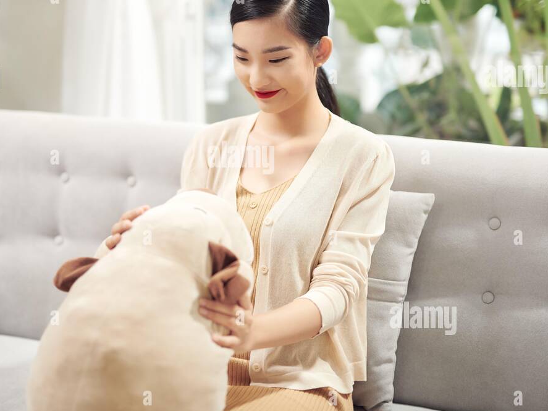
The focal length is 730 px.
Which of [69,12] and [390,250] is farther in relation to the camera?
[69,12]

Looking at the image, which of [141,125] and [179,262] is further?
[141,125]

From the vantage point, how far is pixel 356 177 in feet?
4.26

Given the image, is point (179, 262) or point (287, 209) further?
point (287, 209)

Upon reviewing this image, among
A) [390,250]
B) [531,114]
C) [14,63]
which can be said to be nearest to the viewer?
[390,250]

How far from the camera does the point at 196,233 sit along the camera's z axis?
3.41 feet

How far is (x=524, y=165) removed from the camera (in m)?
1.47

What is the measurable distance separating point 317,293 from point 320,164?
24 centimetres

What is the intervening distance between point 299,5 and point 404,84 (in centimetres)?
180

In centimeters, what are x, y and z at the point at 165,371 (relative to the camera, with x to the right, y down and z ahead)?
(-15, 22, 99)

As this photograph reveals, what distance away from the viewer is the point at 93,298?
1.01 m

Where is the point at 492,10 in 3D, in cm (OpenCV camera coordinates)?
(83, -74, 281)

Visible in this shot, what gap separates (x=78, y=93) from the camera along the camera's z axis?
278cm

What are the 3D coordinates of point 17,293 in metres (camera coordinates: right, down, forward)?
(-0.61, 0.21, 1.73)

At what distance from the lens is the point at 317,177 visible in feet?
4.25

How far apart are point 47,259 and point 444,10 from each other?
68.2 inches

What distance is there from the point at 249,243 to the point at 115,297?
0.80 feet

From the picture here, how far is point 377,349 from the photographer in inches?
56.8

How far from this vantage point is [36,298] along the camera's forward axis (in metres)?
1.72

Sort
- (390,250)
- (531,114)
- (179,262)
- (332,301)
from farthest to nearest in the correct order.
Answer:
(531,114) → (390,250) → (332,301) → (179,262)

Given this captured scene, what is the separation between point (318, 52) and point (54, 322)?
0.63m

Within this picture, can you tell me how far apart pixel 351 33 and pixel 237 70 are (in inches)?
64.8

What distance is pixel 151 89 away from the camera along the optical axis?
9.18 ft
